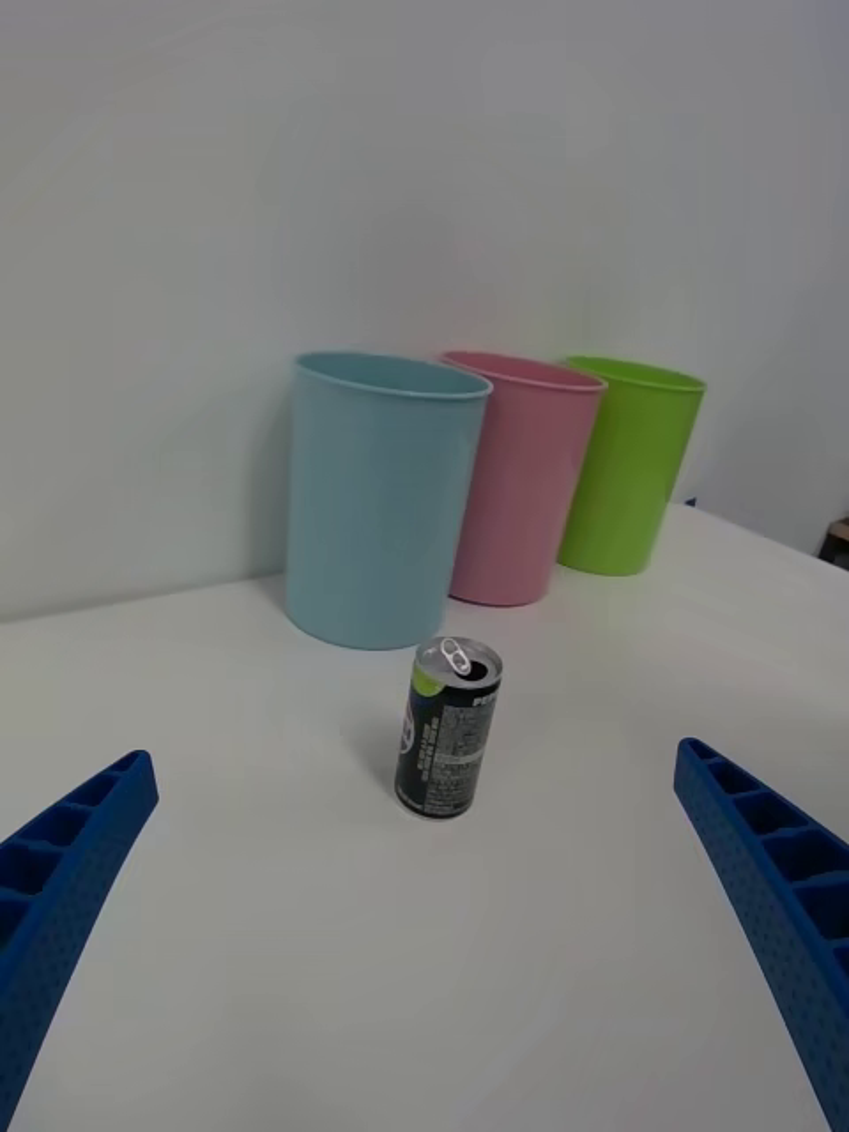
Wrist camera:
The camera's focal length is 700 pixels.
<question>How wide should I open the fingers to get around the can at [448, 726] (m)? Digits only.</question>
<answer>0.052</answer>
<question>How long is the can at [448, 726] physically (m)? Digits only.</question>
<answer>0.113</answer>
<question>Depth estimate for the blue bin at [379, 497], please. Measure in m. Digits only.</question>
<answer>0.540</answer>
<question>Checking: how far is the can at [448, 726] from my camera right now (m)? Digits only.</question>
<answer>0.400</answer>
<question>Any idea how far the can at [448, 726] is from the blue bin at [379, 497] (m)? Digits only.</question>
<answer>0.208</answer>
